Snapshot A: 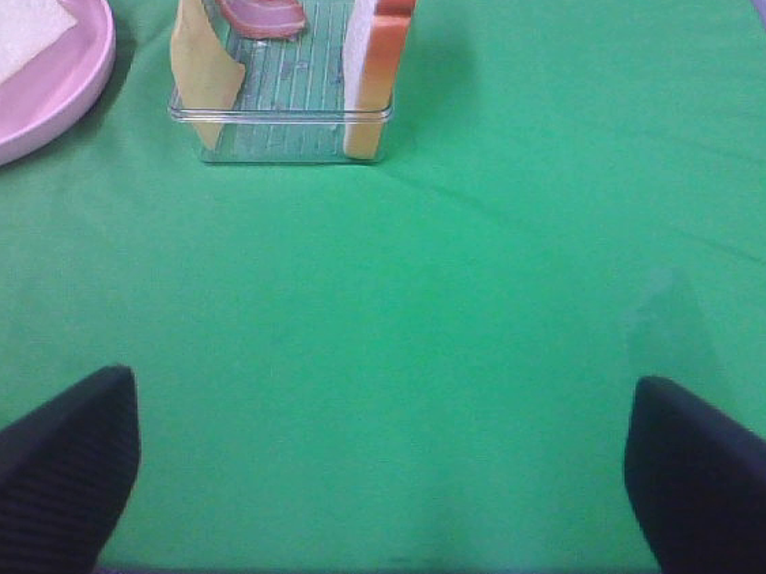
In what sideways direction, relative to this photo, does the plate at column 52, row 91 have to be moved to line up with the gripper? right
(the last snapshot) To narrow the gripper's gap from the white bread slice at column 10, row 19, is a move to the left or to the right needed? left
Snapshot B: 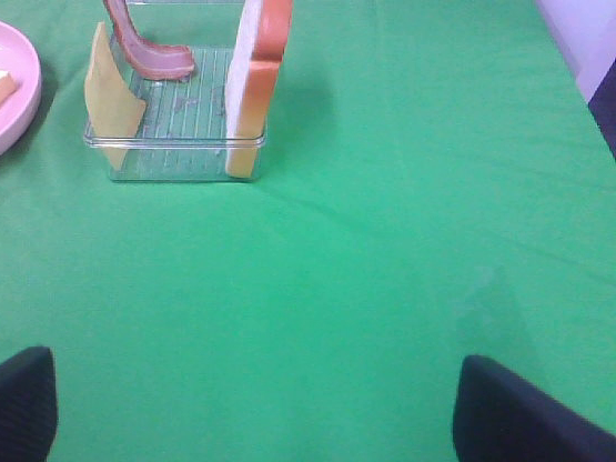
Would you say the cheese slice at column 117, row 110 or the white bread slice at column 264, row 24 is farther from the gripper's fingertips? the cheese slice
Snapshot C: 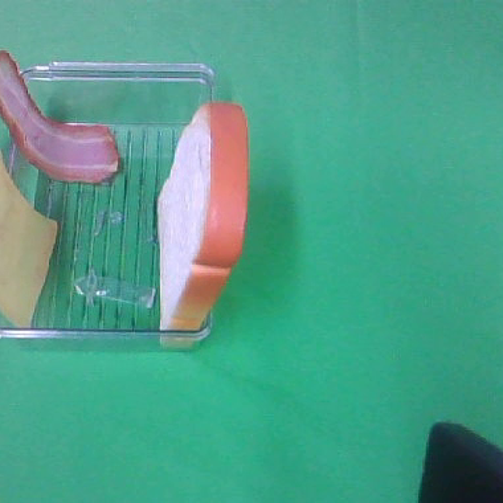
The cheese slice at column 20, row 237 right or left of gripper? left
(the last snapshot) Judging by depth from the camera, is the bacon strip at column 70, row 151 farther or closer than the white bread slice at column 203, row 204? farther
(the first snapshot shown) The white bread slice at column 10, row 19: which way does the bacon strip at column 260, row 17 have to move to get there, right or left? left
